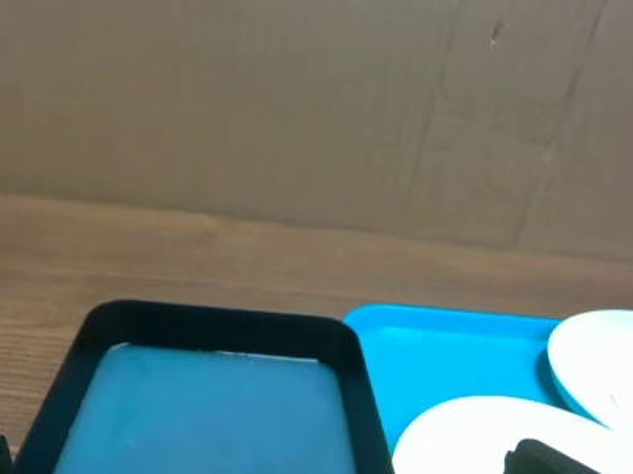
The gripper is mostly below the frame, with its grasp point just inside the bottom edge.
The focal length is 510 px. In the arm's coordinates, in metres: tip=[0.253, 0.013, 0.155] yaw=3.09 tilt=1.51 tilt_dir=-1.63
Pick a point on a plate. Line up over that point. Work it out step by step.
Plate: pixel (462, 435)
Spot straight below the gripper: below the image
Gap right in the image ~ 0.144 m
Gap up in the image ~ 0.160 m
Image right, in the arm's axes = (cos(yaw), sin(yaw)) = (cos(3.09), sin(3.09)) = (-0.999, 0.052)
Image up, in the arm's axes = (-sin(yaw), cos(yaw)) = (-0.052, -0.999)
Move = gap right * image right + gap up * image up = 0.144 * (-0.999, 0.052) + 0.160 * (-0.052, -0.999) = (-0.152, -0.152) m
Goal = tip + move = (0.253, 0.013) + (-0.152, -0.152) = (0.101, -0.139) m
Distance to move = sqrt((-0.152)**2 + (-0.152)**2) = 0.215 m
Lined up already (within 0.02 m)? 0.215 >= 0.02, so no
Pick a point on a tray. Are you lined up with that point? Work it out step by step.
Tray: pixel (207, 404)
Spot straight below the gripper: below the image
Gap right in the image ~ -0.016 m
Gap up in the image ~ 0.184 m
Image right, in the arm's axes = (cos(yaw), sin(yaw)) = (cos(3.09), sin(3.09)) = (-0.999, 0.052)
Image up, in the arm's axes = (-sin(yaw), cos(yaw)) = (-0.052, -0.999)
Move = gap right * image right + gap up * image up = -0.016 * (-0.999, 0.052) + 0.184 * (-0.052, -0.999) = (0.006, -0.185) m
Goal = tip + move = (0.253, 0.013) + (0.006, -0.185) = (0.259, -0.172) m
Distance to move = sqrt(0.006**2 + (-0.185)**2) = 0.185 m
Lined up (within 0.02 m)? 0.185 >= 0.02, so no
